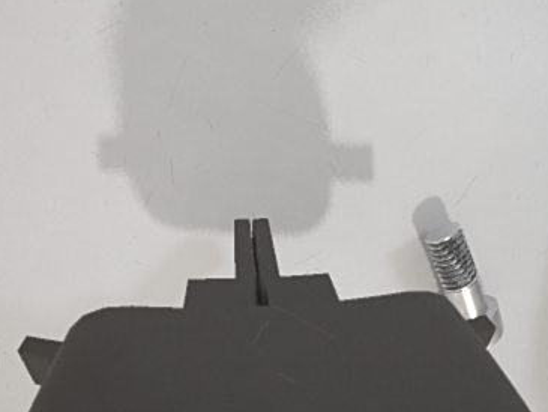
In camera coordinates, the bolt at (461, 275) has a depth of 125 mm.
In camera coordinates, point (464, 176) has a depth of 140 mm.
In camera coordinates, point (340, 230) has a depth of 143 mm.
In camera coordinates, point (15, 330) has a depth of 150 mm.
